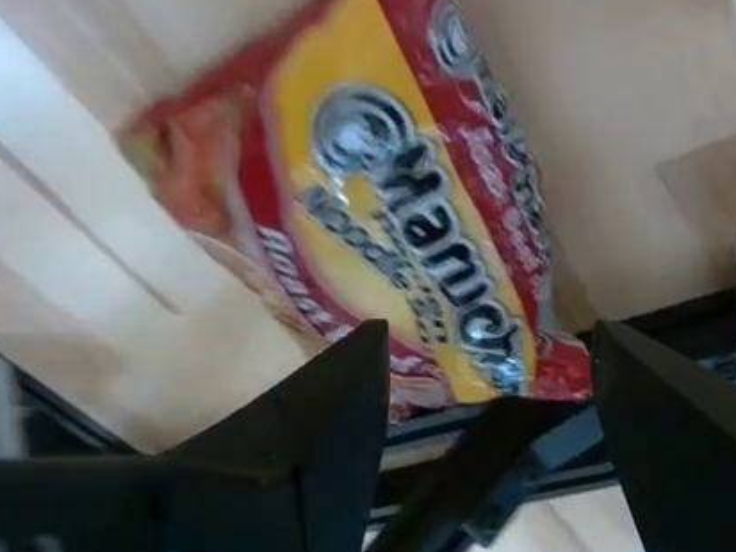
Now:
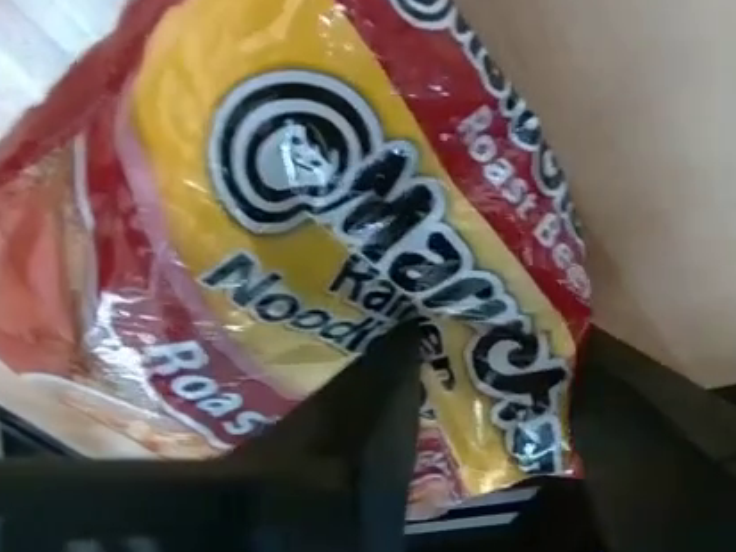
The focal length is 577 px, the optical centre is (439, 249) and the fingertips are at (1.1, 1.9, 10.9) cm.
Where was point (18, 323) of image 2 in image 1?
[191, 196]
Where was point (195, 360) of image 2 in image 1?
[285, 247]
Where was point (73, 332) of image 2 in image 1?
[222, 209]
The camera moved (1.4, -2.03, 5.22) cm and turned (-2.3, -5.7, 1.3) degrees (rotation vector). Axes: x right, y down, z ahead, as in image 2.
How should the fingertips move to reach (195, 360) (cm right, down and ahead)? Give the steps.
In image 1: (285, 247)
Lens distortion: small
Without the rotation = (285, 247) rotated by (2.3, 5.7, -1.3) degrees = (345, 227)
Parallax in x = 345 − 195 = 150 px
Pixels from centre = 345 − 439 = -94 px
Depth = (focal length × move right − pixels from centre × move ahead) / parallax = (577 × 1.4 − (-94) × 5.22) / 150 = (807.8 − (-490.68)) / 150 = 1298.48 / 150 = 8.7 cm
Right of the camera = (x − centre x) × depth / focal length = (195 − 439) × 8.7 / 577 = -3.7 cm
Down from the camera = (y − centre y) × depth / focal length = (360 − 249) × 8.7 / 577 = 1.7 cm
Offset = (right, down, depth) − fingertips = (-3.7, 1.7, 8.7) − (1.1, 1.9, 10.9) = (-4.8, -0.2, -2.2) cm
If I closed now, would that point be between the fingertips? maybe
